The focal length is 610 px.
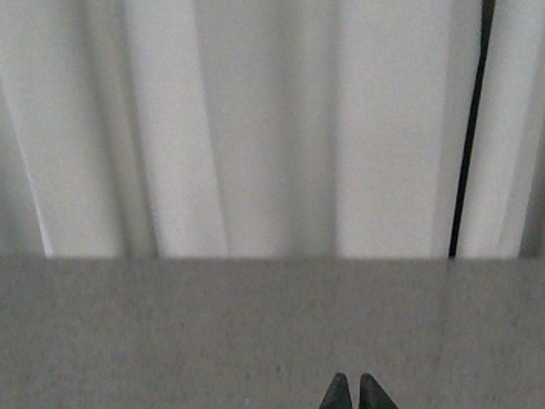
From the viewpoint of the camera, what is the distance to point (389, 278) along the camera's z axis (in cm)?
60.1

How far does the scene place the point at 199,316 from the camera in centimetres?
55.9

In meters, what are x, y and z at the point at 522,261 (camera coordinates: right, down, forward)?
(0.259, 0.059, 0.621)

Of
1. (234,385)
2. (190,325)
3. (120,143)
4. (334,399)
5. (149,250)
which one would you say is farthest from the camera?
(149,250)

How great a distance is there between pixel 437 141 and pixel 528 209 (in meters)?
0.149

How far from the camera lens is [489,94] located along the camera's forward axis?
571 millimetres

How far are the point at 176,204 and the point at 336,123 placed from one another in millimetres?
180

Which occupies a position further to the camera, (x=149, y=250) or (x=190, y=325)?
(x=149, y=250)

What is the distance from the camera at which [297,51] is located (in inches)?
22.81

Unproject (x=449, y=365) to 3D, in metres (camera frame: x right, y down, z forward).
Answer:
(0.146, 0.132, 0.490)

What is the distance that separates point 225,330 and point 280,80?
0.237 meters

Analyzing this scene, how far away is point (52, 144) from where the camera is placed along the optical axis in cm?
59.8

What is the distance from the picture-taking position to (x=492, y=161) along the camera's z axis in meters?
0.593

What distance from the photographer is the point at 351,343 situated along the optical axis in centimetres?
51.7

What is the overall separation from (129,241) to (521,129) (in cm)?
42.1

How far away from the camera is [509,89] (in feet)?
1.825

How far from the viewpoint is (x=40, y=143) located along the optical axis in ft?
1.956

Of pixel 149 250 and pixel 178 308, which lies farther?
pixel 149 250

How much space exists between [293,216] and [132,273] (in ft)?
0.586

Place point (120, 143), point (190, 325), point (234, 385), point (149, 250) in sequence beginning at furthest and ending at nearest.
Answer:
point (149, 250), point (120, 143), point (190, 325), point (234, 385)

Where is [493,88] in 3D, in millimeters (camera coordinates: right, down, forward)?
(203, -106, 565)

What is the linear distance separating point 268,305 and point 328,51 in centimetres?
24.2

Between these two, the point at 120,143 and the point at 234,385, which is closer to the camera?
the point at 234,385
